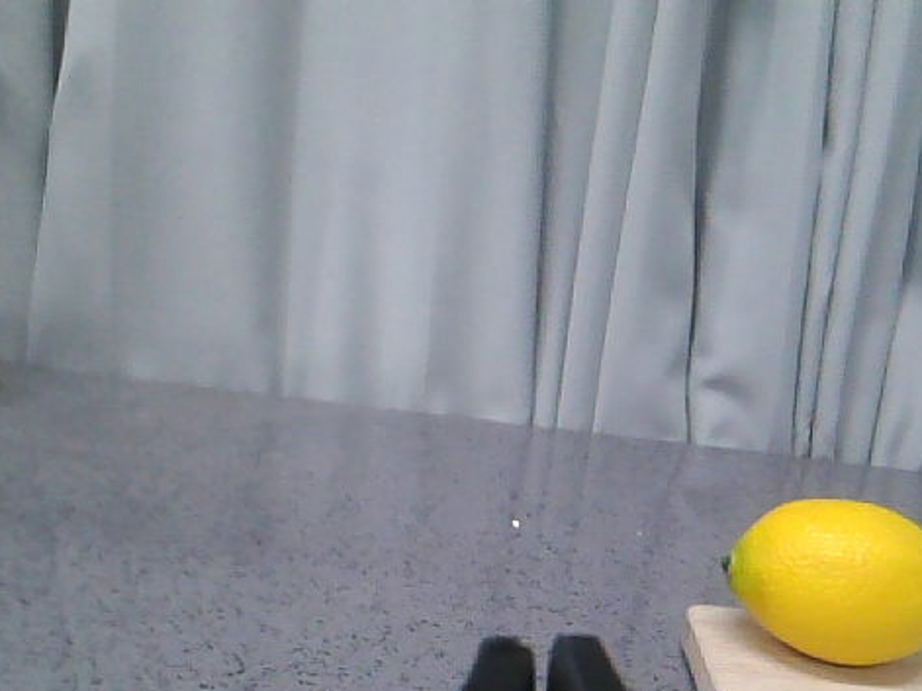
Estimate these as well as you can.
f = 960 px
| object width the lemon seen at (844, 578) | 0.075 metres |
